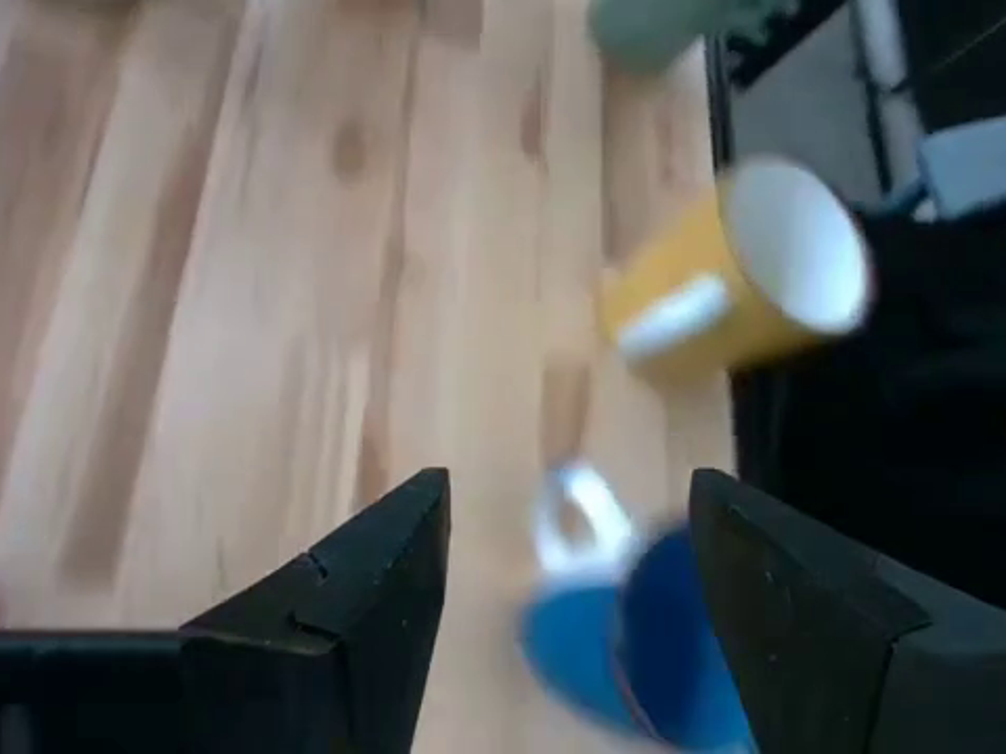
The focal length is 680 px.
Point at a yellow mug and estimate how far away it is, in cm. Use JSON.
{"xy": [745, 285], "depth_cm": 29.1}
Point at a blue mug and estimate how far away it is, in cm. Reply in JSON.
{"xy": [623, 652], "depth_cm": 22.6}
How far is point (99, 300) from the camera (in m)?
0.278
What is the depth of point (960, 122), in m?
2.244
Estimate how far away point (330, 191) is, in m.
0.339
